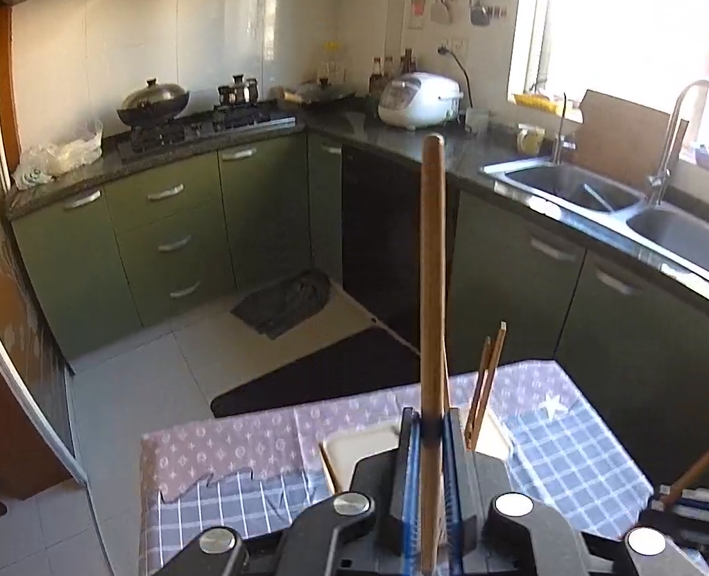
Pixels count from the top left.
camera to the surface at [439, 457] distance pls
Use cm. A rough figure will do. 11
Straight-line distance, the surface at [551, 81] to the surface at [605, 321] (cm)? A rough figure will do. 106
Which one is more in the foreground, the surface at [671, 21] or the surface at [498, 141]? surface at [671, 21]
